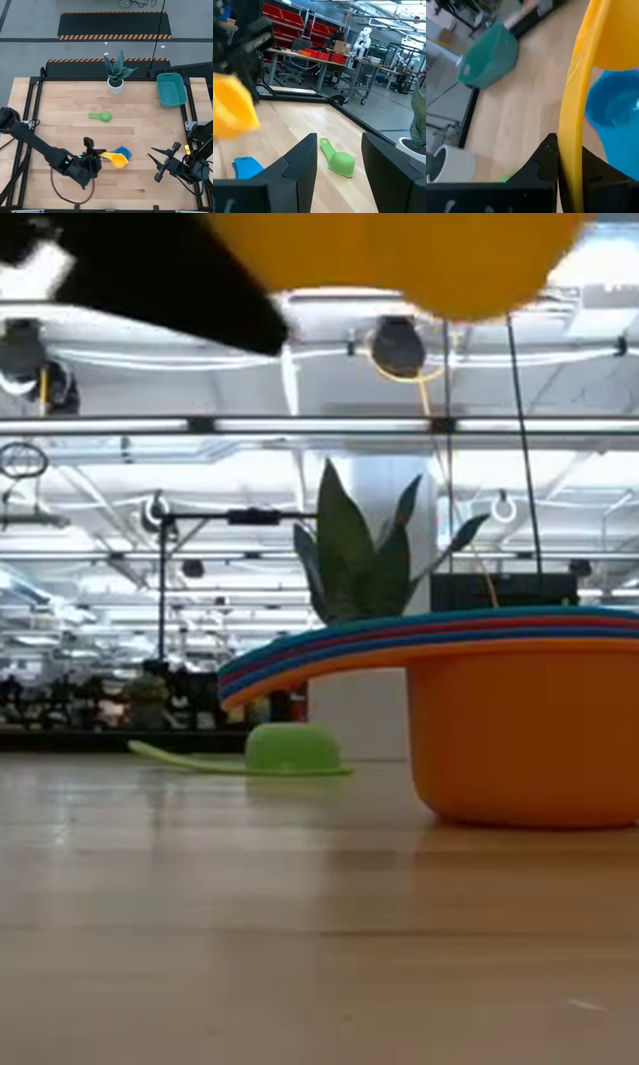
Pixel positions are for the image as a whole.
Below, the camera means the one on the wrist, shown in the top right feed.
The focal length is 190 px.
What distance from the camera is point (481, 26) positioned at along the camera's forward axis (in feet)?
12.662

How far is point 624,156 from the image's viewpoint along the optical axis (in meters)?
0.171

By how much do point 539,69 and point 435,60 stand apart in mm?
4772

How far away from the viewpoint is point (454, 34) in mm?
4467

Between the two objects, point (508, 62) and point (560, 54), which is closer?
point (560, 54)

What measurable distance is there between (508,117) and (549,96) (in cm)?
12.8

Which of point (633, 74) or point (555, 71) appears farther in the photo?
point (555, 71)

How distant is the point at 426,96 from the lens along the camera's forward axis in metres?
4.366

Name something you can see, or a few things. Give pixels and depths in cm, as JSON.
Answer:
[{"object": "stacked cups", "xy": [619, 118], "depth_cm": 22.3}]

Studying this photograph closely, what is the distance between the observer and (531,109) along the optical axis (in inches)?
15.82

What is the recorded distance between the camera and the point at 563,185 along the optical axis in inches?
2.73

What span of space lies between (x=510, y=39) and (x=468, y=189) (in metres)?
0.539

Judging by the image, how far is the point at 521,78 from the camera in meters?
0.489

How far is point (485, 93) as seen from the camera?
0.625m

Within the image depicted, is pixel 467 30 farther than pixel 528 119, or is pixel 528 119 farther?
pixel 467 30

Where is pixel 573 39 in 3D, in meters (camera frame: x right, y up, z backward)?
(0.086, 0.140, -0.396)

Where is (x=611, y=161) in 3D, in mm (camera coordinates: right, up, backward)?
(76, -52, -179)

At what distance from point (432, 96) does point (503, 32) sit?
4402 millimetres
